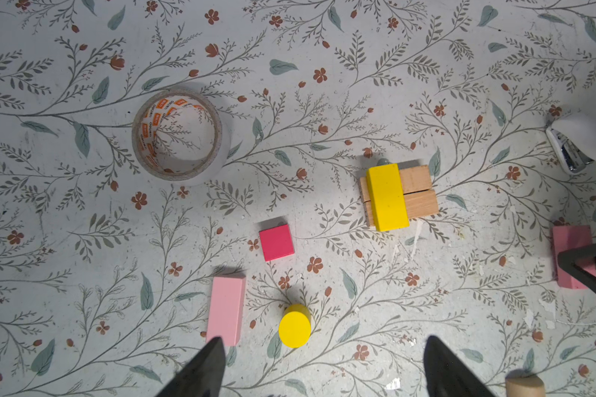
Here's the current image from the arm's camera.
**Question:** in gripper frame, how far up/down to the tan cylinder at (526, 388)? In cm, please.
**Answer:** 17.2 cm down

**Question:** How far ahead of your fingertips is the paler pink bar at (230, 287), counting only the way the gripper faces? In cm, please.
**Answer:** approximately 12.9 cm

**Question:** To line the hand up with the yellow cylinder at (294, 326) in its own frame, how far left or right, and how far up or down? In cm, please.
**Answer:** 2.5 cm left and 10.8 cm down

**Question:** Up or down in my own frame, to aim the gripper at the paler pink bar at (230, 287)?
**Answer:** down

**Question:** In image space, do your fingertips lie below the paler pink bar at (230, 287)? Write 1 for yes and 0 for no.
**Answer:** 1

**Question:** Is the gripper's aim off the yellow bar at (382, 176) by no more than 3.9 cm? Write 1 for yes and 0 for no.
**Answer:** 0

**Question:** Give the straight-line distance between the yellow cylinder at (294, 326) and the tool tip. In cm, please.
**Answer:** approximately 15.0 cm

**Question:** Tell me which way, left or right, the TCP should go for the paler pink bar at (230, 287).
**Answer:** left

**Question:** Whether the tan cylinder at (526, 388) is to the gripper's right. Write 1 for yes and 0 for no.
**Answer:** 1

